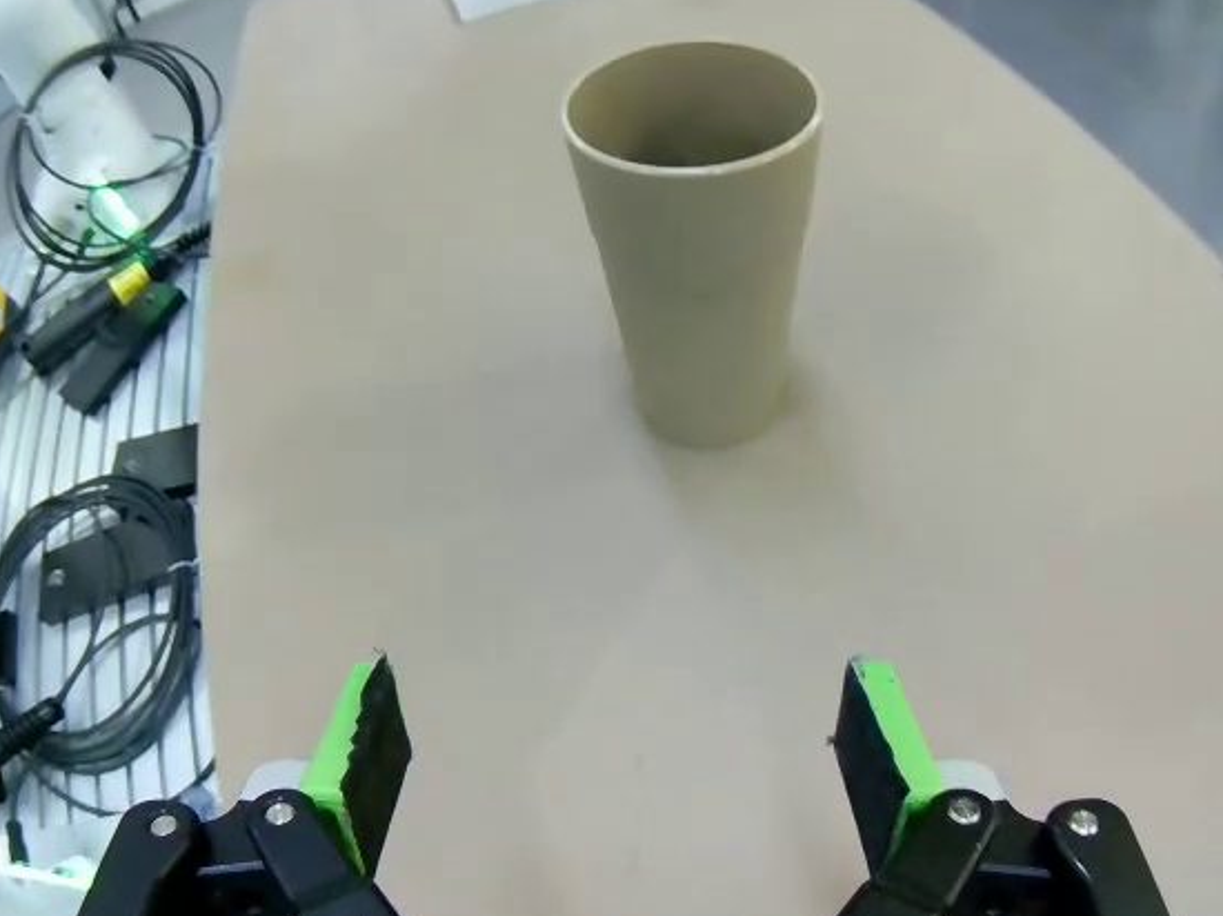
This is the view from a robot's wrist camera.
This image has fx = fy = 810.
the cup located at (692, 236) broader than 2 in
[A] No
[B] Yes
[B]
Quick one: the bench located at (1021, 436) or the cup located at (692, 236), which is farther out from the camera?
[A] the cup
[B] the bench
[B]
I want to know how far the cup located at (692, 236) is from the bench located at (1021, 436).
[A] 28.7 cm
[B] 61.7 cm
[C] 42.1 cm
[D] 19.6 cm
[D]
